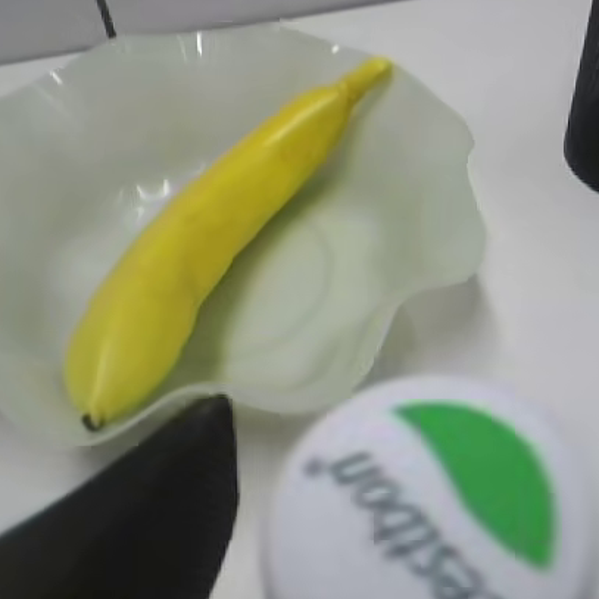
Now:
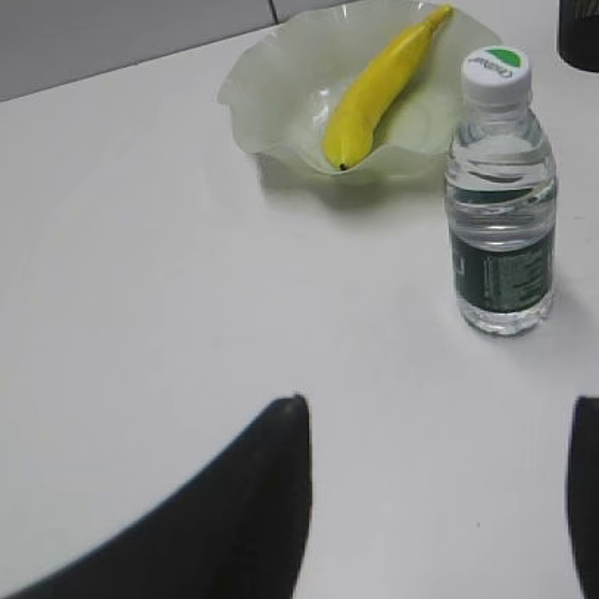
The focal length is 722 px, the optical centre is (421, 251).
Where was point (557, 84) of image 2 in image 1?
[561, 213]
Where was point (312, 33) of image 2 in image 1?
[134, 79]
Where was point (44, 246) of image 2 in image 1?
out of view
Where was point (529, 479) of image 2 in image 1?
out of view
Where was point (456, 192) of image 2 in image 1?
out of view
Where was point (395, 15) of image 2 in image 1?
[290, 64]
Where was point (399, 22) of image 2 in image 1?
[297, 77]
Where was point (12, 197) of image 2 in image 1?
out of view
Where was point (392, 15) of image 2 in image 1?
[285, 63]
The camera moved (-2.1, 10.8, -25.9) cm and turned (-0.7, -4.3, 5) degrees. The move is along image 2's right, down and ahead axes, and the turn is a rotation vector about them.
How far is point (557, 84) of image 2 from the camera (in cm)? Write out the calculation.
In image 1: (561, 213)
Lens distortion: small
With the camera's turn undone = (561, 213) rotated by (0.7, 4.3, -5) degrees = (614, 189)
Parallax in y = 189 - 84 = 105 px
Pixels from centre = 189 - 251 = -62 px
Depth = (focal length * move down - pixels from centre * move ahead) / parallax = (722 * 10.8 - (-62) * (-25.9)) / 105 = (7797.6 - 1605.8) / 105 = 6191.8 / 105 = 59.0 cm
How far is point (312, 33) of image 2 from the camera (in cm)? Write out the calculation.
In image 1: (134, 79)
Lens distortion: small
With the camera's turn undone = (134, 79) rotated by (0.7, 4.3, -5) degrees = (181, 97)
Parallax in x = 181 - 312 = -131 px
Pixels from centre = 181 - 421 = -240 px
Depth = (focal length * move right - pixels from centre * move ahead) / parallax = (722 * (-2.1) - (-240) * (-25.9)) / (-131) = (-1516.2 - 6216) / (-131) = -7732.2 / (-131) = 59.0 cm
